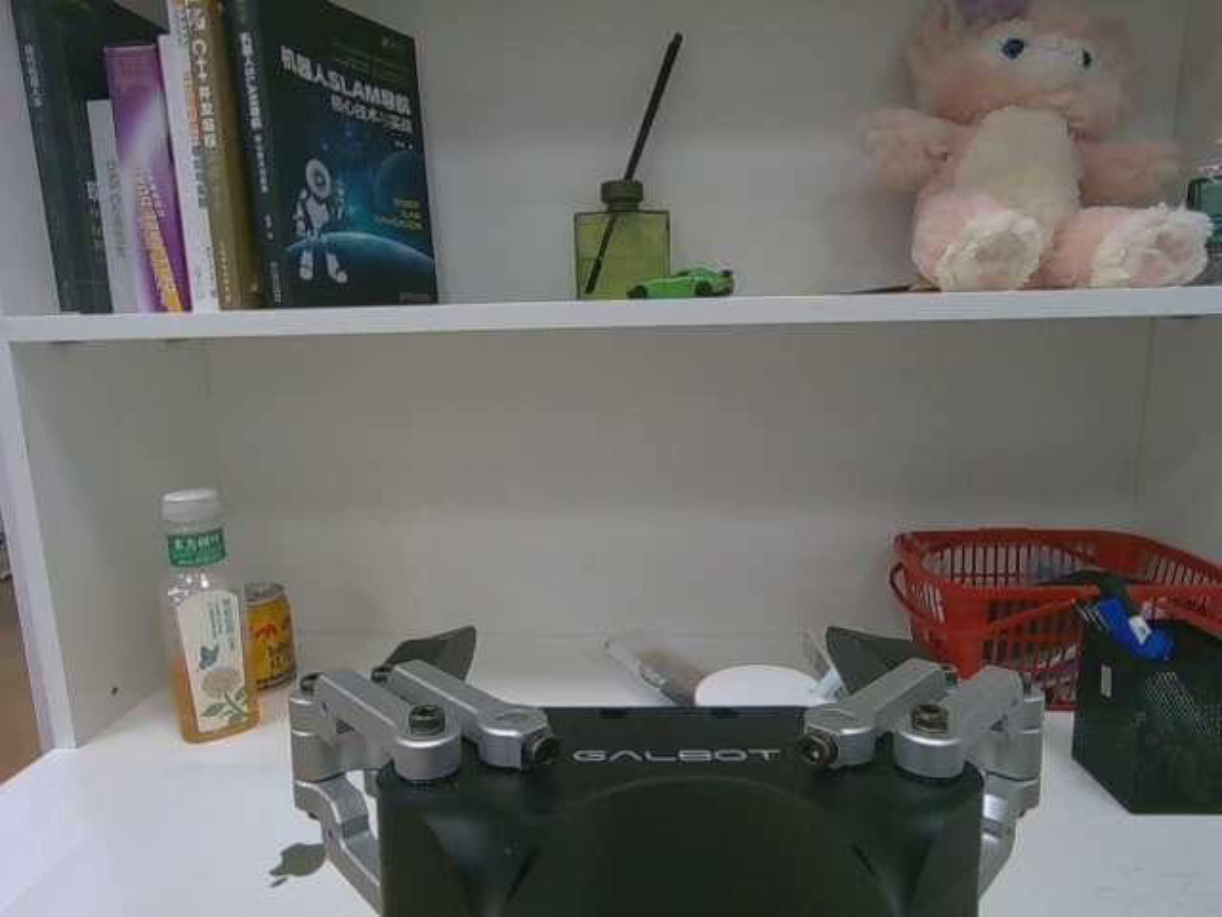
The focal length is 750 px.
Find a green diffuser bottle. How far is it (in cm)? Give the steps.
Position in the image: (621, 239)
Opposite edges: (575, 239), (669, 239)
Size in pixels = 669 − 575 = 94 px
Physical size ≈ 8.8 cm
Depth = focal length × physical size ÷ size in pixels = 750 × 8.8 ÷ 94 = 70.2 cm
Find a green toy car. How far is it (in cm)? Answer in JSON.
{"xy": [690, 285], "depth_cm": 52.6}
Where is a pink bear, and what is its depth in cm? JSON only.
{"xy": [982, 209], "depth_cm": 53.9}
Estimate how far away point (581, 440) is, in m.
0.780
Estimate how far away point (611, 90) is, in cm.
71.4
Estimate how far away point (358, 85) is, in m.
0.650
